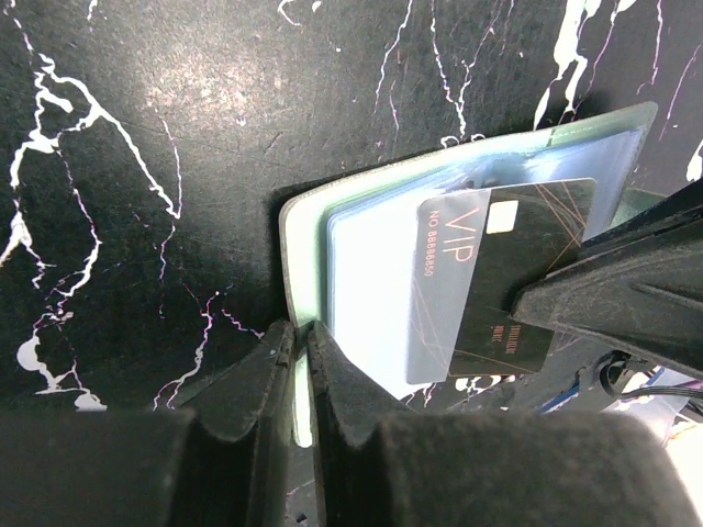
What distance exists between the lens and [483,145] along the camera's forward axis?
0.517ft

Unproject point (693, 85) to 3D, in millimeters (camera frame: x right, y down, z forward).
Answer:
(148, -78, 221)

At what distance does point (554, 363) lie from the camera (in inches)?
12.37

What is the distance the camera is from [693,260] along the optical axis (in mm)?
148

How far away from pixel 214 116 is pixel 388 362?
0.353 ft

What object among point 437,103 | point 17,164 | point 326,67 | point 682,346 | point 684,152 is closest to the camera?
point 17,164

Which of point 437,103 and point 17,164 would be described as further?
point 437,103

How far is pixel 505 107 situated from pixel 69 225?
0.430 feet

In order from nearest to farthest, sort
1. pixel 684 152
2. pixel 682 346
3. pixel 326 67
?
pixel 326 67 → pixel 682 346 → pixel 684 152

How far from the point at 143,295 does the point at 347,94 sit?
7.1 centimetres

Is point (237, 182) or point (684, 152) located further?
point (684, 152)

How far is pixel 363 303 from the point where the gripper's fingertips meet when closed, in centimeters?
2.1

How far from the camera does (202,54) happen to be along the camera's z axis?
94 millimetres

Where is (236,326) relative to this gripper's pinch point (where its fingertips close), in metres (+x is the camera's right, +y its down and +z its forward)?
(-0.017, -0.001, -0.012)

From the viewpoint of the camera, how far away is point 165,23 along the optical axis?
87mm

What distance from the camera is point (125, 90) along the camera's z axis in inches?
3.48

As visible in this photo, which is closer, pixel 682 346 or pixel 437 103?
pixel 437 103

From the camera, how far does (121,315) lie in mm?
112

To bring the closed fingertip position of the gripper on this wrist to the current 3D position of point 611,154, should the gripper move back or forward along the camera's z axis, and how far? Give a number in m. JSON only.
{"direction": "forward", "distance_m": 0.047}

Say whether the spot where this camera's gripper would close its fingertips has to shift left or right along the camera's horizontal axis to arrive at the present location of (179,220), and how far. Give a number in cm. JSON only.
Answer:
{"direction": "left", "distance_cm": 2.4}

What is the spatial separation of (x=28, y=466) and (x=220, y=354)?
0.366 ft

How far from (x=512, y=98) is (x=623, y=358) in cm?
30.2

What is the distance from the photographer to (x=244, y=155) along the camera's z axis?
0.111 metres

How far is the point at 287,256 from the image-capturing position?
12.9cm

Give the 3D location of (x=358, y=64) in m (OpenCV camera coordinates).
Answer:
(0.001, -0.049, 0.117)

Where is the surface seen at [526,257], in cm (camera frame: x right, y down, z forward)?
(5.8, -0.2, 16.4)

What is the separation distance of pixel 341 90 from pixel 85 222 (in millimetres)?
67
